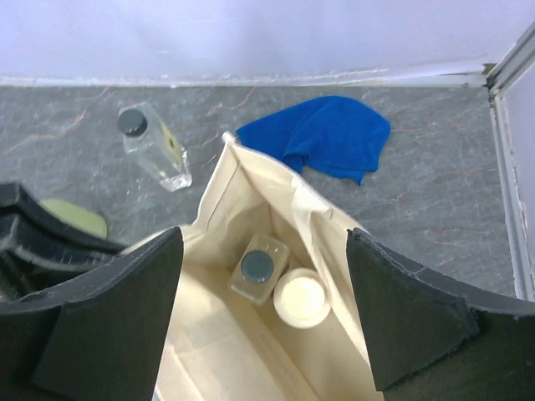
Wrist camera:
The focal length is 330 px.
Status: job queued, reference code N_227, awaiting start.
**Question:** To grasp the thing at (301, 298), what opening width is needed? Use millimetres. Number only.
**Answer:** 57

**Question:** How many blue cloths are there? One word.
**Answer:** One

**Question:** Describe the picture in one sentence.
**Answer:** Black gripper fingers are over an open beige bag holding two items, with a clear bottle and a blue cloth on the grey surface beyond it.

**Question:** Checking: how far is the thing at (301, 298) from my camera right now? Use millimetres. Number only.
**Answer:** 356

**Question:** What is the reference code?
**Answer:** The reference code is N_227.

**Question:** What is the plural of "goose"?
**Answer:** Geese

